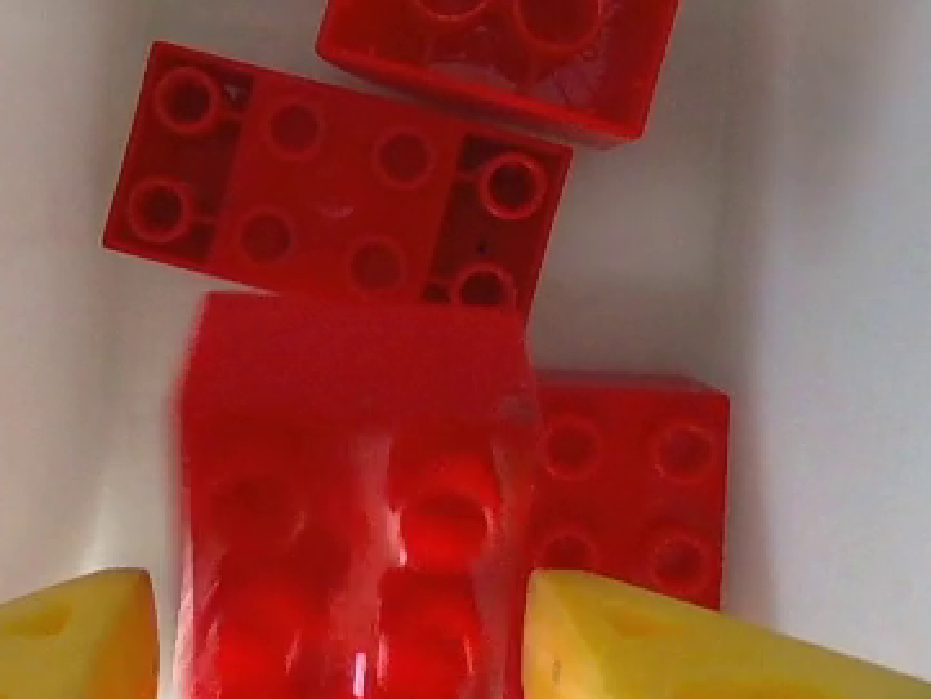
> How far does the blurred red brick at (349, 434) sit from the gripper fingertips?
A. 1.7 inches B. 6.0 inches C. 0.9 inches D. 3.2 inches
C.
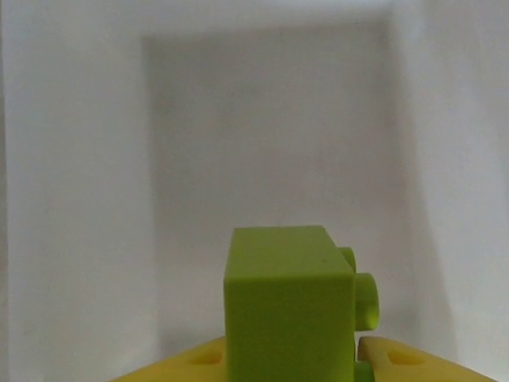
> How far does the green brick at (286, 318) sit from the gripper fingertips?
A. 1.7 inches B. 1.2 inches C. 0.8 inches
B.
